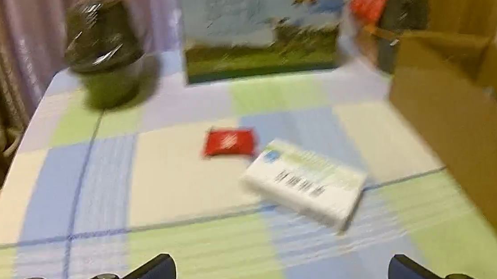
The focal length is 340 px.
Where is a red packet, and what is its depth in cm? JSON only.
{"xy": [229, 142], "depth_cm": 41.3}
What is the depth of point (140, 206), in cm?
35.2
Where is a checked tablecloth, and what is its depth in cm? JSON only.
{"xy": [182, 179], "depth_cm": 38.6}
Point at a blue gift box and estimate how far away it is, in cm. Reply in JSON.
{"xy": [263, 22], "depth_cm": 49.4}
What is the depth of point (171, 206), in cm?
35.7
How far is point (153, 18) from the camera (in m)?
1.146
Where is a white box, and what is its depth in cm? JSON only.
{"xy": [305, 183], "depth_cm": 36.4}
